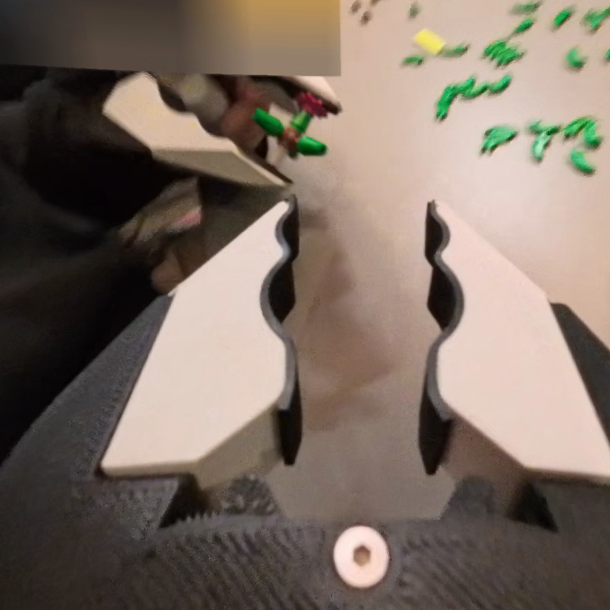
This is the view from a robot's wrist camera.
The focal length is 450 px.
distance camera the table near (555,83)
0.235 metres

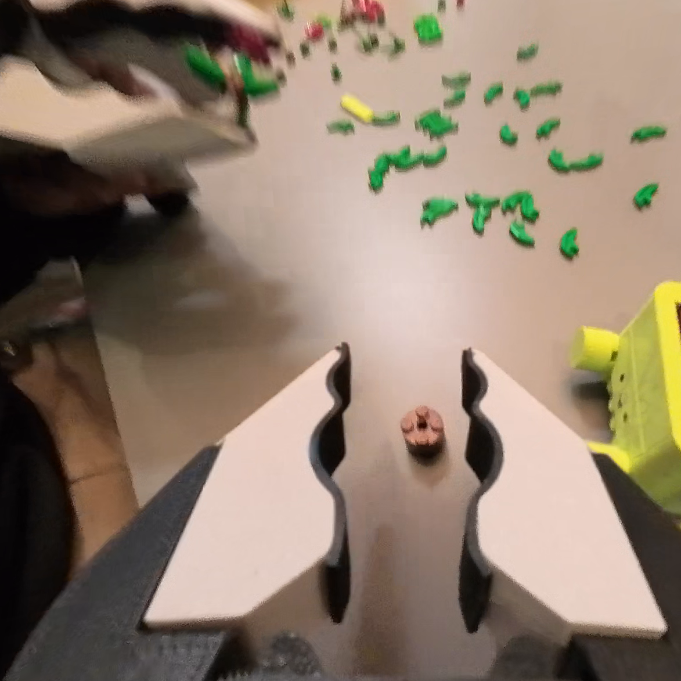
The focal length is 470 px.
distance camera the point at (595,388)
0.174 metres

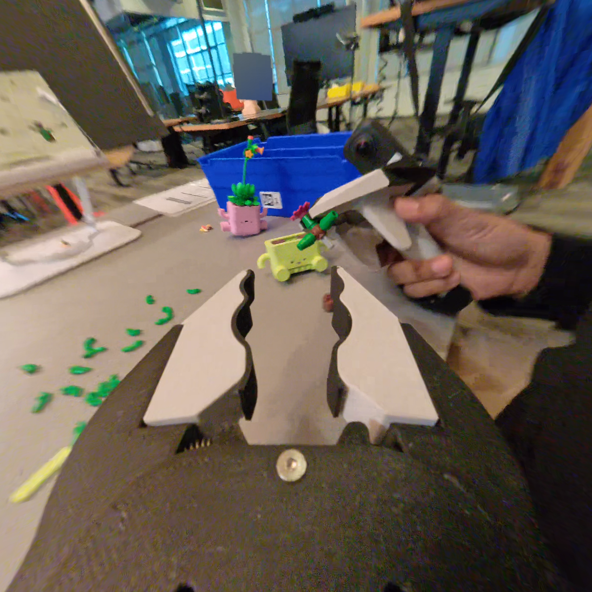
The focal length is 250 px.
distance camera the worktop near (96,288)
0.344 metres

